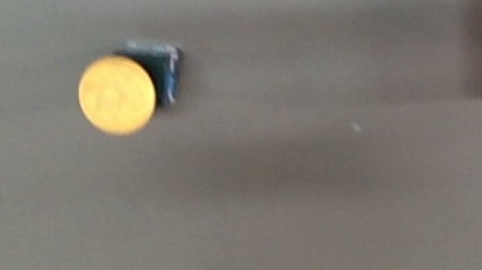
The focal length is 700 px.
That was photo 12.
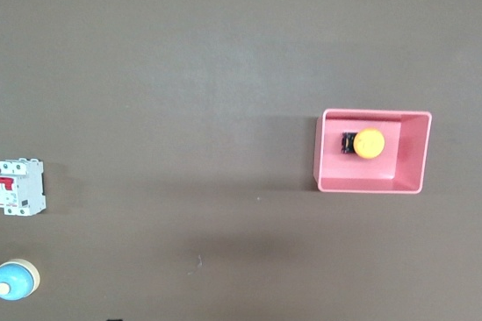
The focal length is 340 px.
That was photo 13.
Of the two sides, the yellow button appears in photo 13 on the right.
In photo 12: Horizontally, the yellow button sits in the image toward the left.
